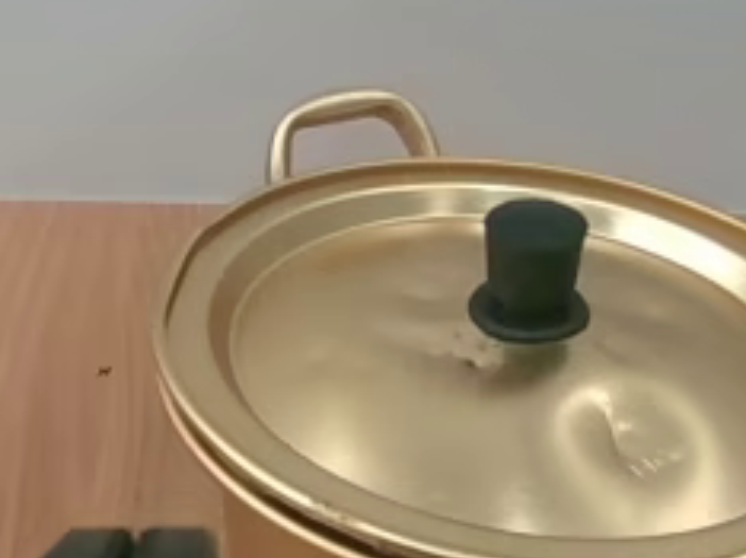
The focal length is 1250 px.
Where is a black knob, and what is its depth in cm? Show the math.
Location: (524, 272)
Opposite edges: (529, 199), (529, 342)
Size in the image = 342 - 199 = 143 px
Physical size ~ 3.2 cm
Depth = focal length * physical size / size in the image = 1250 * 3.2 / 143 = 28.0 cm
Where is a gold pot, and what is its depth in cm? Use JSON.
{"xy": [518, 505], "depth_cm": 23.9}
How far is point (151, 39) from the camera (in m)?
0.462
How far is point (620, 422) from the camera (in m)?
0.257
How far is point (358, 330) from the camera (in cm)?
28.6
